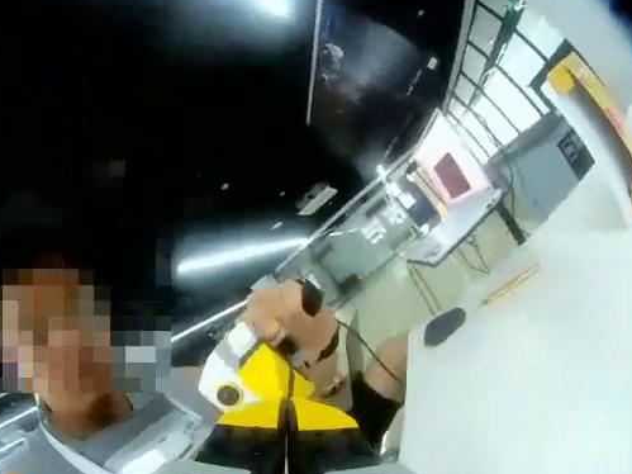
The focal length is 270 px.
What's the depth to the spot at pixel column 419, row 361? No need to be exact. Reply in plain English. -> From the viewpoint of this photo, the spot at pixel column 419, row 361 is 44 cm away.
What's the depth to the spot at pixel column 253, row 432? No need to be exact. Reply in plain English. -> From the viewpoint of this photo, the spot at pixel column 253, row 432 is 7 cm away.
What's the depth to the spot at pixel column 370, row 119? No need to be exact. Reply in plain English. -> From the viewpoint of this photo, the spot at pixel column 370, row 119 is 75 cm away.
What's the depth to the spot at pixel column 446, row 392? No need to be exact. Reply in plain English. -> From the viewpoint of this photo, the spot at pixel column 446, row 392 is 30 cm away.
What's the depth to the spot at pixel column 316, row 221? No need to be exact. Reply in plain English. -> From the viewpoint of this photo, the spot at pixel column 316, row 221 is 482 cm away.
